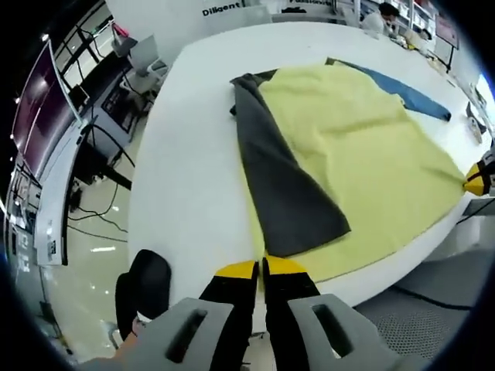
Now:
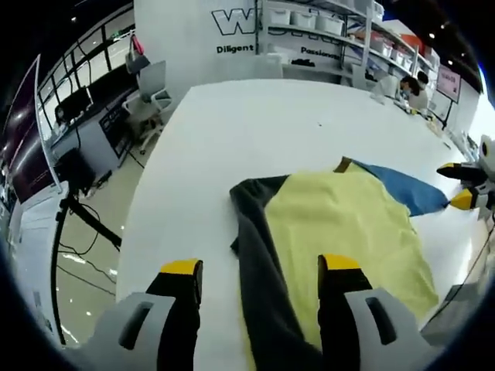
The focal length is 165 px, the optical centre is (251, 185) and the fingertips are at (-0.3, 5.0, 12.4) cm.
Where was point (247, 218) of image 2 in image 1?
[243, 90]
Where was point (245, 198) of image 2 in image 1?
[242, 82]
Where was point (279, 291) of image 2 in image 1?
[277, 135]
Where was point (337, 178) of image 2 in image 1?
[324, 69]
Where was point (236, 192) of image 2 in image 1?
[234, 81]
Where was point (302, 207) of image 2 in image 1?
[292, 86]
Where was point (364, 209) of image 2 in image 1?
[353, 90]
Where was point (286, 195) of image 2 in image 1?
[277, 79]
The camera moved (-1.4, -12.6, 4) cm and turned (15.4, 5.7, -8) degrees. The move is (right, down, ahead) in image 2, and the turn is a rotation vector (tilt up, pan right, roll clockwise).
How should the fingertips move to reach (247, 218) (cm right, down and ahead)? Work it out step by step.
Same point in image 1: (243, 90)
Lens distortion: too large to triangulate
Depth by eye ≈ 21.7 cm
Right of the camera = (x - centre x) × depth / focal length = (247 - 251) × 21.7 / 165 = -0.5 cm
Down from the camera = (y - centre y) × depth / focal length = (218 - 185) × 21.7 / 165 = 4.3 cm
Offset = (right, down, depth) - fingertips = (-0.5, 4.3, 21.7) - (-0.3, 5.0, 12.4) = (-0.2, -0.7, 9.3) cm
Between the fingers? no
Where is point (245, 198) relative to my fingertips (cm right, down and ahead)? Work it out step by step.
Same point in image 1: (242, 82)
Lens distortion: too large to triangulate
Depth by eye ≈ 24.3 cm
Right of the camera = (x - centre x) × depth / focal length = (245 - 251) × 24.3 / 165 = -0.9 cm
Down from the camera = (y - centre y) × depth / focal length = (198 - 185) × 24.3 / 165 = 1.9 cm
Offset = (right, down, depth) - fingertips = (-0.9, 1.9, 24.3) - (-0.3, 5.0, 12.4) = (-0.6, -3.1, 11.9) cm
Between the fingers? no
